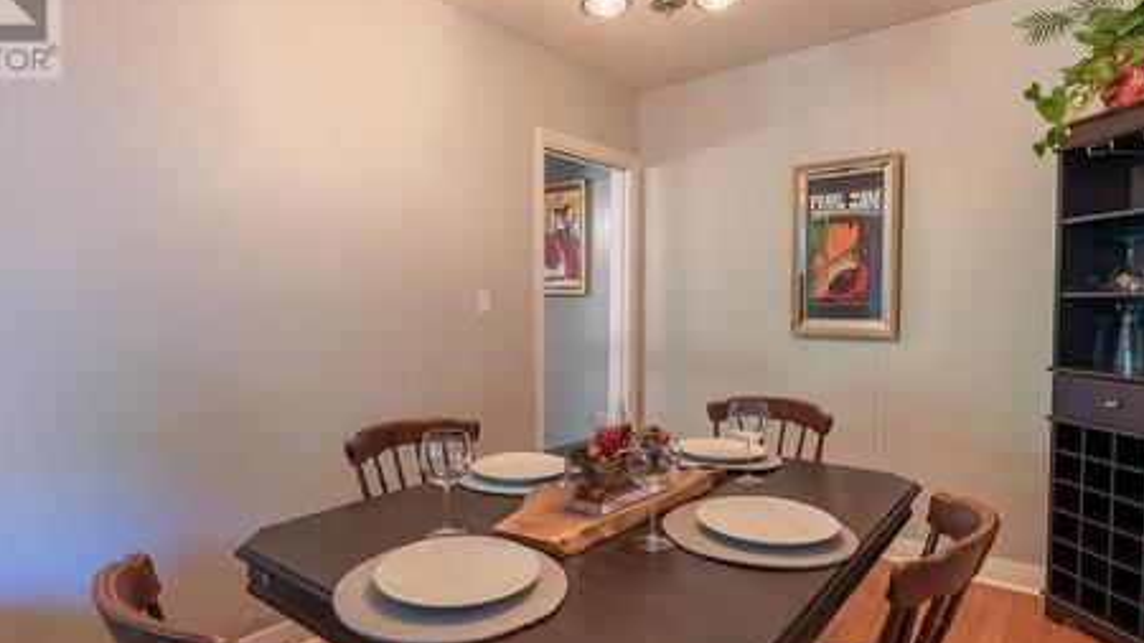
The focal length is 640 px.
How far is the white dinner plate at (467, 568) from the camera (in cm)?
103.8
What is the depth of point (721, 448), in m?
1.81
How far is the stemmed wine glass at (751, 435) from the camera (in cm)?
167.3
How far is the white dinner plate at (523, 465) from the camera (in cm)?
164.5
